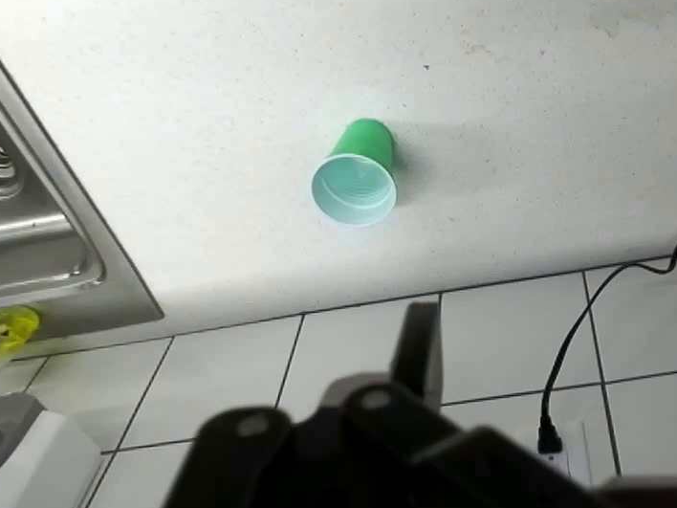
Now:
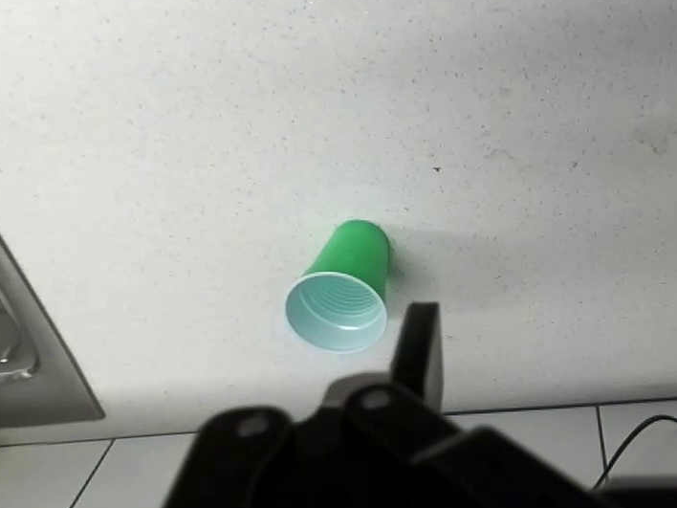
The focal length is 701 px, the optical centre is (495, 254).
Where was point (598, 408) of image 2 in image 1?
[583, 273]
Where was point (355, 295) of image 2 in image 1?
[368, 176]
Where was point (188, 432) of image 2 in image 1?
[236, 326]
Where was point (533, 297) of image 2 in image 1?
[518, 176]
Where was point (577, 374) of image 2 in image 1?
[563, 244]
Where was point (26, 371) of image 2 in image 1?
[95, 280]
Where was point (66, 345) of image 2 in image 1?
[126, 254]
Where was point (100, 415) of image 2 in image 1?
[160, 315]
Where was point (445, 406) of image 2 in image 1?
[453, 283]
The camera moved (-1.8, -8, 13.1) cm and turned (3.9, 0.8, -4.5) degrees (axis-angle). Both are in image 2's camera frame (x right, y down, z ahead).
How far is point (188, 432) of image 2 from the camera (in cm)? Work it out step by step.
Match in image 1: (236, 326)
Lens distortion: small
With the camera's turn undone = (236, 326) rotated by (-3.9, -0.8, 4.5) degrees = (216, 354)
Disparity in y = 354 - 432 = -78 px
Pixels from centre = 354 - 254 = 100 px
Depth = (focal length × move down - pixels from centre × move ahead) / disparity = (701 × (-8) - 100 × 13.1) / (-78) = (-5608 - 1310) / (-78) = -6918 / (-78) = 88.7 cm
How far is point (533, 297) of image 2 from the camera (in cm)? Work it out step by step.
Match in image 1: (518, 176)
Lens distortion: small
With the camera's turn undone = (518, 176) rotated by (-3.9, -0.8, 4.5) degrees = (512, 226)
Disparity in y = 226 - 297 = -71 px
Pixels from centre = 226 - 254 = -28 px
Depth = (focal length × move down - pixels from centre × move ahead) / disparity = (701 × (-8) - (-28) × 13.1) / (-71) = (-5608 - (-366.8)) / (-71) = -5241.2 / (-71) = 73.8 cm
